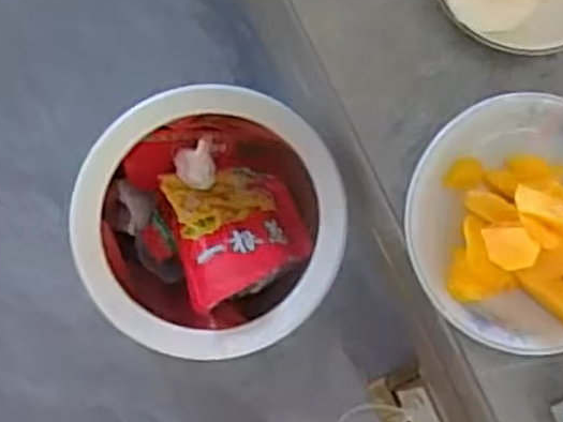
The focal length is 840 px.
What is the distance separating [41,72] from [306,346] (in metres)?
0.481

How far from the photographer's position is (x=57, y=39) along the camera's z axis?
1054mm

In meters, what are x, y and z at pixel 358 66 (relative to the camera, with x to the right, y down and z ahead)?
(0.057, -0.105, 0.606)

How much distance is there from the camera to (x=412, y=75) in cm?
60.6

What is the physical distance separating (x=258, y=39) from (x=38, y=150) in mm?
298

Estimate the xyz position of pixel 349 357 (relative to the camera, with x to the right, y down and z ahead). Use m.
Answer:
(0.093, 0.195, 1.146)

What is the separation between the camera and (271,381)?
1.105 meters

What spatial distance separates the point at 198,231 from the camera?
0.746 metres

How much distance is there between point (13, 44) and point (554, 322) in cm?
75.4

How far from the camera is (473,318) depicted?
22.78 inches

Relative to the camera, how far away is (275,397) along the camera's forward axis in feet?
3.629

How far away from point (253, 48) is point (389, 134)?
459 mm

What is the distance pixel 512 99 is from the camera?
22.63 inches

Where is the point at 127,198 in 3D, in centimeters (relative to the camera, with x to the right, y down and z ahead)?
(-14.2, -1.3, 80.7)

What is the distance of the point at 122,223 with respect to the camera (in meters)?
0.803

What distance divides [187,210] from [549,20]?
13.79 inches

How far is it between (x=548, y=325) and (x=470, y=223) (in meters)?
0.090

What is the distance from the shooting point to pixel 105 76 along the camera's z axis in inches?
41.37
